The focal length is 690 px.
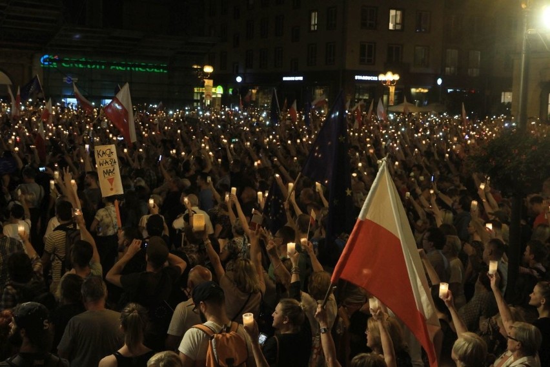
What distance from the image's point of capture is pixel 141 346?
450cm

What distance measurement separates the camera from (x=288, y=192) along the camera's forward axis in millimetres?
10148

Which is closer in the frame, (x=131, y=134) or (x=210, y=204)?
(x=210, y=204)

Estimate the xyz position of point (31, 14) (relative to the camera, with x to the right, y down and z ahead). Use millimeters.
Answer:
(-12574, -8733, 35719)

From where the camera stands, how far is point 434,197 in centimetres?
1055

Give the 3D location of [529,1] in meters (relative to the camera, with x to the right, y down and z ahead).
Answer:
(2.95, -2.11, 8.01)

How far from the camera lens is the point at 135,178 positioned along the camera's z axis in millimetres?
12445

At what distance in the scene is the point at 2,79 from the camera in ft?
139

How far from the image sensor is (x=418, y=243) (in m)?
8.55

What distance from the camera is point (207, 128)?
965 inches

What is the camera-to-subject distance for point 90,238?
675 centimetres

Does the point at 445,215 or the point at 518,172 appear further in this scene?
the point at 445,215

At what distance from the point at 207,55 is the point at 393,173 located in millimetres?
55777

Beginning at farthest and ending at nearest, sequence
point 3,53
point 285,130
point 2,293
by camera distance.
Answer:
point 3,53 → point 285,130 → point 2,293

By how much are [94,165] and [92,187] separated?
423 cm

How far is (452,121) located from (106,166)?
75.0ft

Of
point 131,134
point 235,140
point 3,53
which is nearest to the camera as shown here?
point 131,134

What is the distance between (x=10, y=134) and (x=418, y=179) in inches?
458

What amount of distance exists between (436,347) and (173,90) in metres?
44.1

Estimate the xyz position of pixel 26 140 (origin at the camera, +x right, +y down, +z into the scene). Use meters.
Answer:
(-6.09, -1.05, 16.91)

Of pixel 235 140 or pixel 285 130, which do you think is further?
pixel 285 130

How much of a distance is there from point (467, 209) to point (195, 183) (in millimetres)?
4703

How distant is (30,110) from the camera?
25.3m
